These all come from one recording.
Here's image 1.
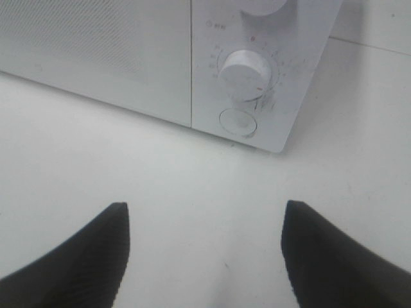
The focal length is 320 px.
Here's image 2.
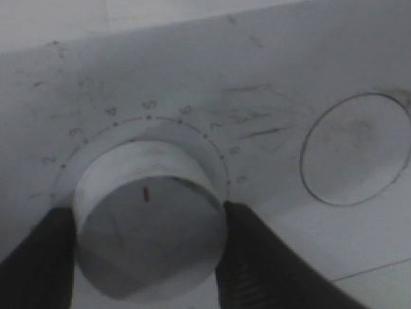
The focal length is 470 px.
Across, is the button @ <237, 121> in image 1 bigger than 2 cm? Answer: yes
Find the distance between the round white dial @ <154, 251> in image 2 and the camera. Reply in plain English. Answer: Approximately 10.9 cm.
